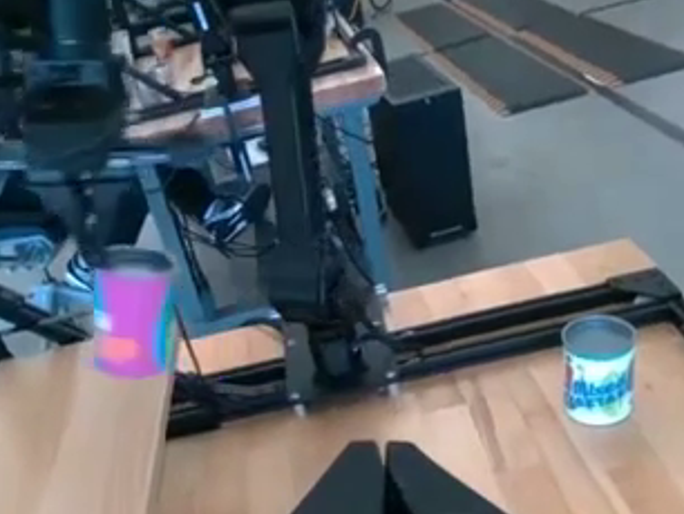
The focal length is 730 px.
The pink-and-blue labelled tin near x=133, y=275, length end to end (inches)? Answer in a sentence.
My estimate is 4.1 inches.
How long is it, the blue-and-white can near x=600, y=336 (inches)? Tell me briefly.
Best guess, 4.1 inches.
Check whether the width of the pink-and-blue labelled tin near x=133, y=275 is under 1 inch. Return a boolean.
False
